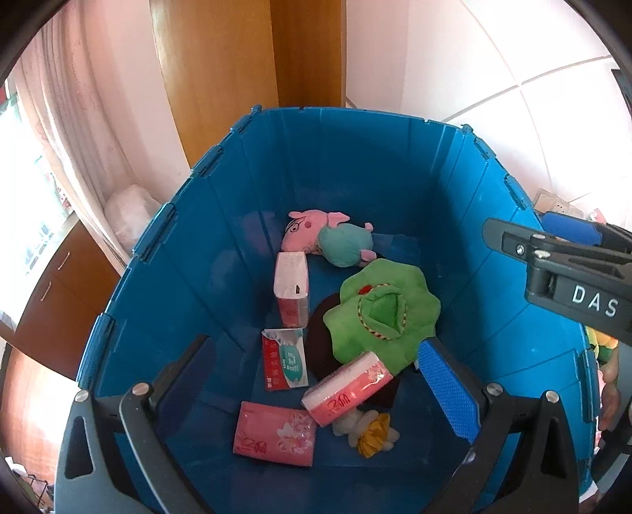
What distance is pixel (294, 69) from the camera at, in centimetres?
Roughly 37.2cm.
How much distance separates the camera from pixel (135, 158), in centimetres?
Roughly 80.5cm.
More than 20cm between the camera and pixel (442, 81)? Reply YES or NO.
YES.
Taking 17cm as the threshold, is pixel (279, 62) beyond it from the camera? Reply YES or NO.
YES.
Would you say pixel (310, 88) sits under 65cm away from the camera? Reply YES or NO.
YES.
Next: pixel (358, 179) or pixel (114, 351), which is closer to the camera?
Pixel (114, 351).
